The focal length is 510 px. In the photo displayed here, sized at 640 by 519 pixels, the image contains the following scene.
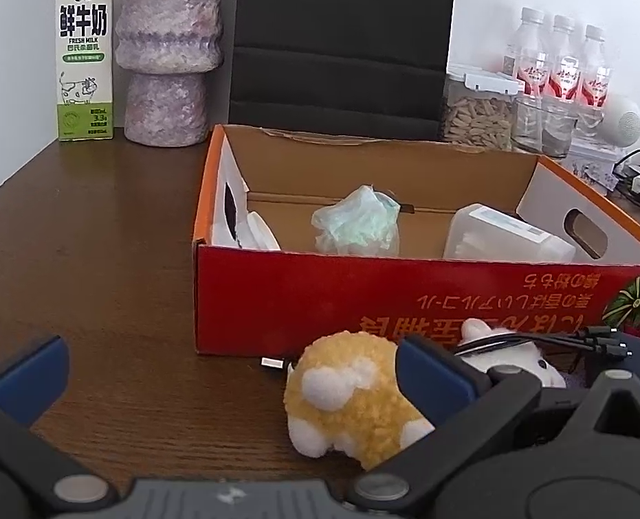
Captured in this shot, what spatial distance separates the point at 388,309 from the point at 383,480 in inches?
8.39

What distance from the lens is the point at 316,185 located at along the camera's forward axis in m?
0.482

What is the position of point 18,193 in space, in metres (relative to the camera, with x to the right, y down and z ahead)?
(-0.291, -0.061, 0.435)

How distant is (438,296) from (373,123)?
37.6cm

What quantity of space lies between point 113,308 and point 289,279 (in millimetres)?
127

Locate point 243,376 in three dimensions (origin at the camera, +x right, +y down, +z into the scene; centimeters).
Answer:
(-4.1, 6.4, 27.4)

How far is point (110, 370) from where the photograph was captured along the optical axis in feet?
0.854

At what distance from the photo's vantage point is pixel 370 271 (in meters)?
0.262

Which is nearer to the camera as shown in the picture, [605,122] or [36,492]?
[36,492]

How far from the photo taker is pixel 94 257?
0.358 metres

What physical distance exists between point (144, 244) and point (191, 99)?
272 millimetres

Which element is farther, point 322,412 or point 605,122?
point 605,122

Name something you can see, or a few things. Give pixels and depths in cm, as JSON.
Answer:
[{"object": "vase", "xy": [169, 49], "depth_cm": 52.8}, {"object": "red cardboard box", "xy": [375, 296], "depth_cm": 27.1}, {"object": "black paper bag", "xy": [341, 14], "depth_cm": 54.4}, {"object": "yellow-and-white plush sheep", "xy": [348, 406], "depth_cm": 20.7}, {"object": "milk carton", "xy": [84, 55], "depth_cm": 54.1}]

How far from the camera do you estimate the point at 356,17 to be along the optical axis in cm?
54.6

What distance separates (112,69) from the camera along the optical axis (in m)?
0.584

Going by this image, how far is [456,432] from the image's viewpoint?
78 mm

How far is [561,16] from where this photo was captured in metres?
0.666
